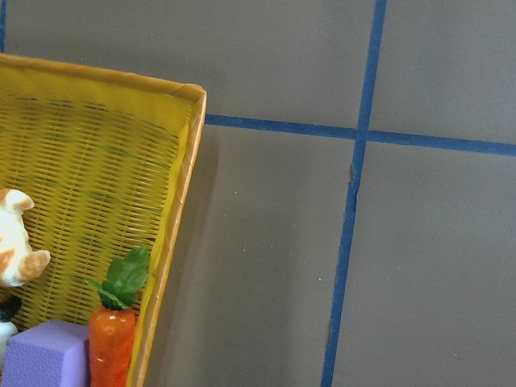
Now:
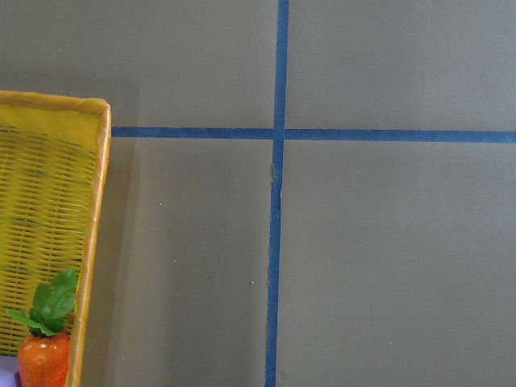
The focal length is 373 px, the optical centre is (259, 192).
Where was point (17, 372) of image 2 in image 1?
[86, 340]
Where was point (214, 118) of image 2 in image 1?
[297, 113]
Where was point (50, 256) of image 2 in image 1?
[124, 233]
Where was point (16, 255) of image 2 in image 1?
[91, 228]
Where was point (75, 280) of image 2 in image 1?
[147, 258]
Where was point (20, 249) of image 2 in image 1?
[96, 223]
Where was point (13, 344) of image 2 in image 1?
[79, 313]
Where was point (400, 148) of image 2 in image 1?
[487, 161]
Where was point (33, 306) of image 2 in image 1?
[106, 279]
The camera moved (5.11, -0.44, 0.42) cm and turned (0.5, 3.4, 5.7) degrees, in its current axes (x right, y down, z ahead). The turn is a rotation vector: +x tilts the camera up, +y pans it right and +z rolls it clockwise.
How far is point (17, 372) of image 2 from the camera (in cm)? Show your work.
In image 1: (86, 340)
Lens distortion: small
With the camera's turn undone = (86, 340) rotated by (-0.5, -3.4, -5.7) degrees = (74, 366)
Parallax in x = 74 - 17 = 57 px
Pixels from centre = 74 - 259 = -185 px
Depth = (focal length · move right - pixels from centre · move ahead) / parallax = (373 · 5.11 - (-185) · 0.42) / 57 = (1906.03 - (-77.7)) / 57 = 1983.73 / 57 = 34.8 cm
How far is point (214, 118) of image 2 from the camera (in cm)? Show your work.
In image 1: (297, 113)
Lens distortion: small
With the camera's turn undone = (297, 113) rotated by (-0.5, -3.4, -5.7) degrees = (267, 114)
Parallax in x = 267 - 214 = 53 px
Pixels from centre = 267 - 259 = 8 px
Depth = (focal length · move right - pixels from centre · move ahead) / parallax = (373 · 5.11 - 8 · 0.42) / 53 = (1906.03 - 3.36) / 53 = 1902.67 / 53 = 35.9 cm
